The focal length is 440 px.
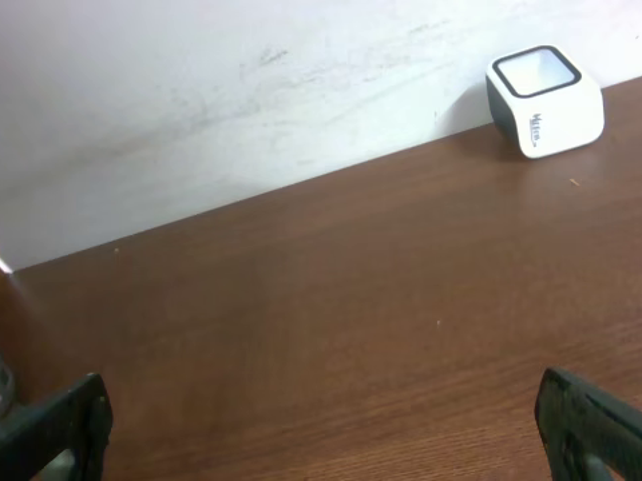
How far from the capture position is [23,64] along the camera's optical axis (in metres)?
0.556

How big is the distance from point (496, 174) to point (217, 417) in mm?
380

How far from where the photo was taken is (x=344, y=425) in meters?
0.285

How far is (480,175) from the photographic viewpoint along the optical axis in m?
0.493

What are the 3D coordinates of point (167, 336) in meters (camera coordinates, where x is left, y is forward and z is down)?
(0.152, 0.432, 0.095)

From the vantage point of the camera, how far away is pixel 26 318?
1.857 feet

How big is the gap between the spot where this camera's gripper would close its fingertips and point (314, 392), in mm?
234

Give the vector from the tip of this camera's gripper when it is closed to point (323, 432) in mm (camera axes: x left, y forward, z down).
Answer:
(-1, 191, 93)

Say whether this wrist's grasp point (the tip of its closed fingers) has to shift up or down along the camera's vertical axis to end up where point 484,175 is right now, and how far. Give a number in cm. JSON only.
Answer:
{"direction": "up", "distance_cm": 10.8}

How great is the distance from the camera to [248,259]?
1.663 ft

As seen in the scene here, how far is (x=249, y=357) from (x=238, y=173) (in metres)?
0.341

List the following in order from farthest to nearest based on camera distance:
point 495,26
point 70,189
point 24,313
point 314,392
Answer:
point 70,189, point 24,313, point 495,26, point 314,392

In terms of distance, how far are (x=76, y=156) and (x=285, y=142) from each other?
29.9 cm

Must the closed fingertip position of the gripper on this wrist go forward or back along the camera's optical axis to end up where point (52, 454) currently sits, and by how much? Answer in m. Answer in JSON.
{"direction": "back", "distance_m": 0.017}

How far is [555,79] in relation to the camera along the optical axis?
0.477 m

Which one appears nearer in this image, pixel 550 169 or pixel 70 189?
pixel 550 169

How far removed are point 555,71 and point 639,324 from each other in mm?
328

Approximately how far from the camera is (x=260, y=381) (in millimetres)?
342

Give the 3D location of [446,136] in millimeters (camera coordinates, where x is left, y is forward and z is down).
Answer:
(-177, 610, -146)

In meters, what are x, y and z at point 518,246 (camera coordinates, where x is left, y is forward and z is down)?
(-0.172, 0.375, 0.005)

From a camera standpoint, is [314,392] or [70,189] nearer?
[314,392]

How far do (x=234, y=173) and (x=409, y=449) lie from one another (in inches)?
18.85

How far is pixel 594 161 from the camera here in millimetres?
443

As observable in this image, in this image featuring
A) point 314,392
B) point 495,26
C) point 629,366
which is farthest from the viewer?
point 495,26

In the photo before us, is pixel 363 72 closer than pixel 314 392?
No

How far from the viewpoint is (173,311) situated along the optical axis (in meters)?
0.466

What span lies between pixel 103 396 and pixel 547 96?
0.498m
